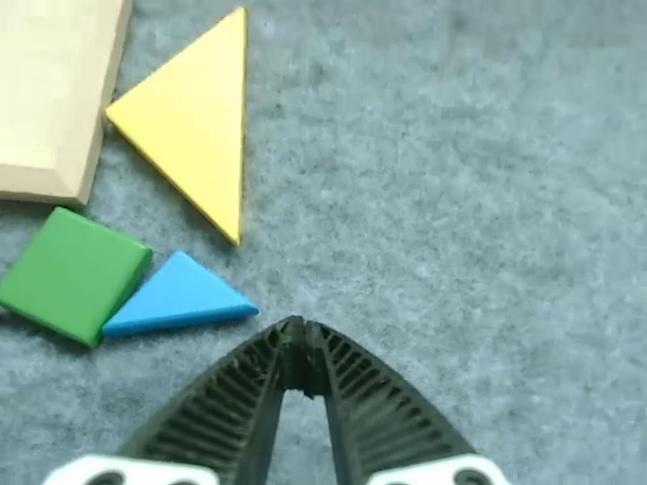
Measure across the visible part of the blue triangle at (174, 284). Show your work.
Real span ≈ 2.3 cm
Edge pixels: (170, 255), (181, 326)
Span in pixels = √((181 − 170)² + (326 − 255)²) = 72 px
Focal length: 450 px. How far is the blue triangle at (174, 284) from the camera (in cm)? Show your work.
Distance = focal length × real span ÷ span in pixels = 450 × 2.3 ÷ 72 = 14.4 cm
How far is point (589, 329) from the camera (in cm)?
17.1
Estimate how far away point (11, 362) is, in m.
0.143
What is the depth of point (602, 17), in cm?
21.5
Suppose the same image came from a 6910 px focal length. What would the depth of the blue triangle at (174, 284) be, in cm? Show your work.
Distance = focal length × real span ÷ span in pixels = 6910 × 2.3 ÷ 72 = 220.7 cm
